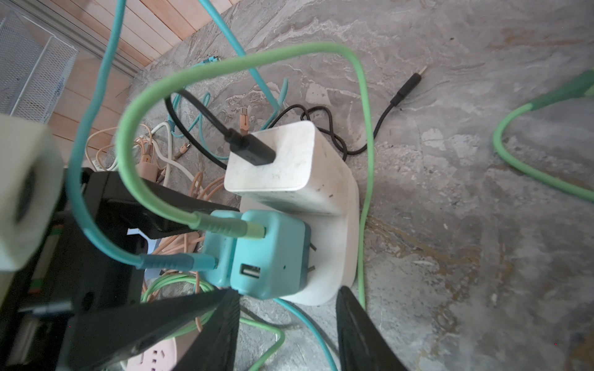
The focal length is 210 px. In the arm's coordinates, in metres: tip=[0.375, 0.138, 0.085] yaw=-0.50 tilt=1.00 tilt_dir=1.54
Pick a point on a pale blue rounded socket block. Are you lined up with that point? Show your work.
Pale blue rounded socket block: pixel (269, 271)
Where the gripper would land if lowered vertically: (296, 296)
Error right in the image: about -0.004 m
Error up in the image: about 0.011 m
Image right, in the arm's axes = (cos(yaw), sin(yaw)) = (cos(-0.50), sin(-0.50)) = (0.878, -0.479)
Image up, in the arm's axes = (-sin(yaw), cos(yaw)) = (0.479, 0.878)
Move = error right * image right + error up * image up = -0.004 * (0.878, -0.479) + 0.011 * (0.479, 0.878) = (0.002, 0.012) m
Goal = tip + move = (0.375, 0.138) + (0.002, 0.012) = (0.377, 0.150) m
Distance to move = sqrt(0.002^2 + 0.012^2) = 0.012 m
Lined up (within 0.02 m)? 0.012 < 0.02, so yes
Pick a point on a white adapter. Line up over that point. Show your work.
White adapter: pixel (306, 186)
Where the gripper would land if lowered vertically: (296, 296)
Error right in the image: about 0.023 m
Error up in the image: about 0.041 m
Image right, in the arm's axes = (cos(yaw), sin(yaw)) = (cos(-0.50), sin(-0.50)) = (0.878, -0.479)
Image up, in the arm's axes = (-sin(yaw), cos(yaw)) = (0.479, 0.878)
Move = error right * image right + error up * image up = 0.023 * (0.878, -0.479) + 0.041 * (0.479, 0.878) = (0.040, 0.025) m
Goal = tip + move = (0.375, 0.138) + (0.040, 0.025) = (0.415, 0.163) m
Distance to move = sqrt(0.040^2 + 0.025^2) = 0.047 m
Lined up already (within 0.02 m)? 0.047 >= 0.02, so no
